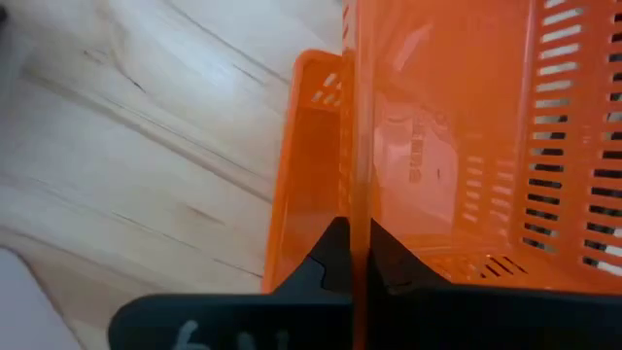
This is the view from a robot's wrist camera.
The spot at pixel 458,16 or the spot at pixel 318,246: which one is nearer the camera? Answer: The spot at pixel 318,246 is closest.
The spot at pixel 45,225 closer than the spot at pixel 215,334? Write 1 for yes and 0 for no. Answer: 0
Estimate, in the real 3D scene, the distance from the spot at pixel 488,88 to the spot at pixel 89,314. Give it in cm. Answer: Estimated: 26.2cm.
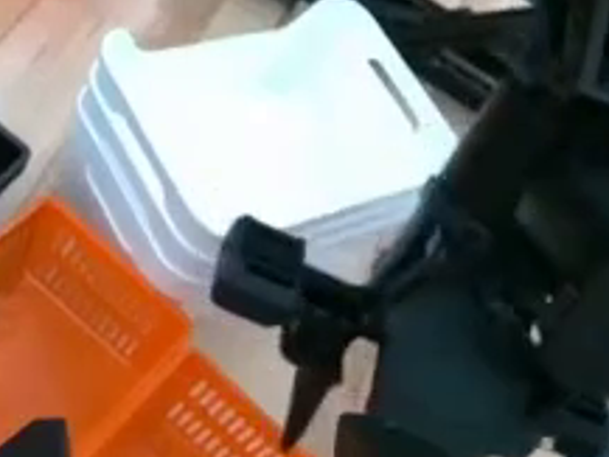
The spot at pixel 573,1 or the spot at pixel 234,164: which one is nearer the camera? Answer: The spot at pixel 573,1 is closest.
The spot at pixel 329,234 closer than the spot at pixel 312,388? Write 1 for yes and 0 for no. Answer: 0
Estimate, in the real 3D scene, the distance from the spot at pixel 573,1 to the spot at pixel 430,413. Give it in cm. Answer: Estimated: 14.8cm.
